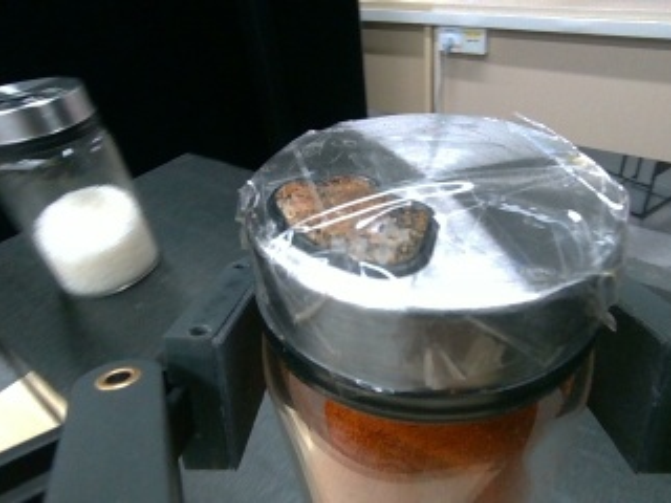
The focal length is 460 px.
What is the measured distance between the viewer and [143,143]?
1.050 m

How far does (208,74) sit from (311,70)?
0.876 ft

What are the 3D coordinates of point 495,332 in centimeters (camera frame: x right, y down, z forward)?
(2.1, 1.1, 5.8)

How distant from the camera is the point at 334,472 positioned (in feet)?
0.254

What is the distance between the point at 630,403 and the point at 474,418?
0.033m

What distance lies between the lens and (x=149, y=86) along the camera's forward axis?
3.384 ft

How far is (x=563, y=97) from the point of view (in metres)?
1.417

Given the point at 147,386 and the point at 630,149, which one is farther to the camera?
the point at 630,149

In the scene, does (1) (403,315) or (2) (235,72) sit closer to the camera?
(1) (403,315)

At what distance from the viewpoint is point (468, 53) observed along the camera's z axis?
152.4 centimetres

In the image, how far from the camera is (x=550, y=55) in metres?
1.377

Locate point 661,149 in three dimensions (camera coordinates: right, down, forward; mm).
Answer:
(999, -312, 1307)

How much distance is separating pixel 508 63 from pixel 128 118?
3.817ft

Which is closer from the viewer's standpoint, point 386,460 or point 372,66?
point 386,460

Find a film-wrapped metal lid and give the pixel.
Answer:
[435, 246]

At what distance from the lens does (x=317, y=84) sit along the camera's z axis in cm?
125.6

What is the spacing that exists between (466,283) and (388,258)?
1.1 centimetres

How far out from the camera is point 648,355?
0.227 ft
